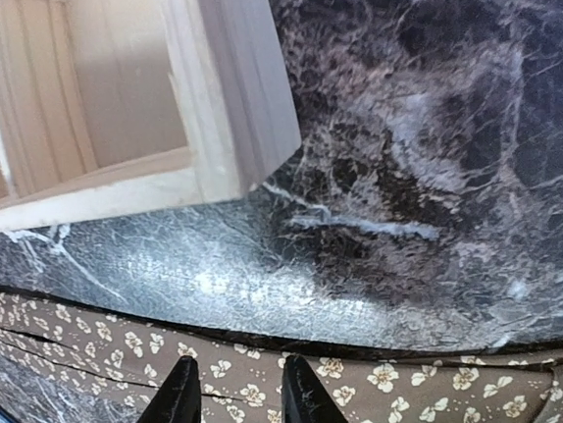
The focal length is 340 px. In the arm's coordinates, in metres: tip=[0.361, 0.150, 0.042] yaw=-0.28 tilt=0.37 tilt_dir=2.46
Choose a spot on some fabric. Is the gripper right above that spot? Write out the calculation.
Fabric: pixel (108, 355)
Going straight down, the gripper lands at: (267, 317)
Gap right in the picture ≈ -0.086 m
Gap up in the picture ≈ -0.052 m
Picture right, in the arm's axes = (cos(yaw), sin(yaw)) = (cos(-0.28), sin(-0.28)) = (0.961, -0.276)
Picture up, in the arm's axes = (-sin(yaw), cos(yaw)) = (0.276, 0.961)
Move = gap right * picture right + gap up * picture up = -0.086 * (0.961, -0.276) + (-0.052) * (0.276, 0.961) = (-0.097, -0.026) m
Target = tip + move = (0.361, 0.150) + (-0.097, -0.026) = (0.264, 0.124) m
Distance to move = sqrt((-0.097)^2 + (-0.026)^2) = 0.100 m
Lined up (within 0.02 m)? 0.100 >= 0.02, so no
